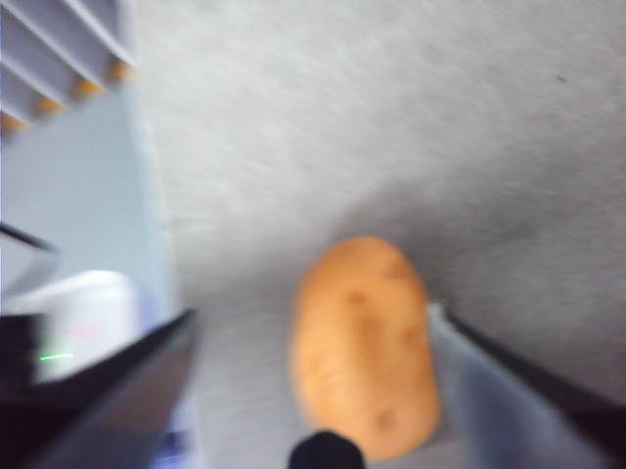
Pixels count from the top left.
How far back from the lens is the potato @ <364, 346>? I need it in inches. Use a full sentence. From the lens, the potato @ <364, 346> is about 6.4 inches away.
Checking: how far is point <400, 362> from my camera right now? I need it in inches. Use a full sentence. The z-distance from the camera to point <400, 362> is 6.4 inches.
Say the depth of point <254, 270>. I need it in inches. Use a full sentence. Judging by eye, point <254, 270> is 9.9 inches from the camera.
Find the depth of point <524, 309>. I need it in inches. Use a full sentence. The distance from the camera to point <524, 309> is 8.2 inches.
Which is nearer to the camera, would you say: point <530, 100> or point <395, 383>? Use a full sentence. In this photo, of point <530, 100> and point <395, 383>, the one closer to the camera is point <395, 383>.
